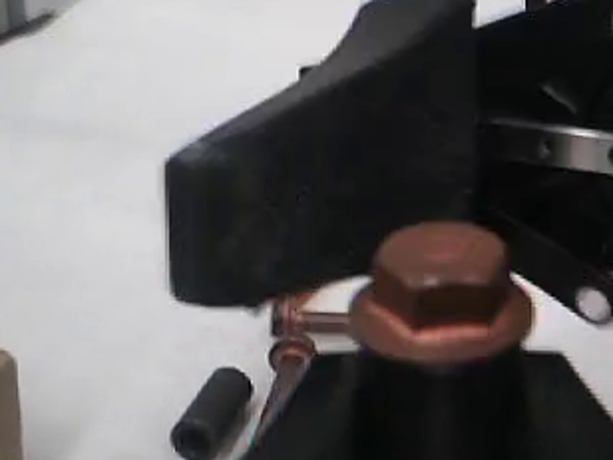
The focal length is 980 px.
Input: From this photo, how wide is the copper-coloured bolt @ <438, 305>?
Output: About 1.9cm.
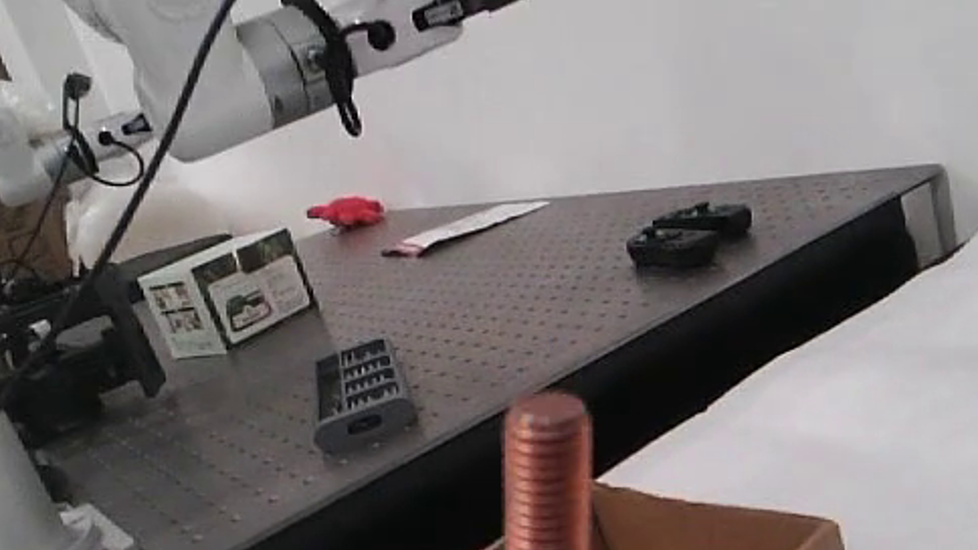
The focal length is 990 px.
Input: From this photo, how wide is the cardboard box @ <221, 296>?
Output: About 9.9cm.
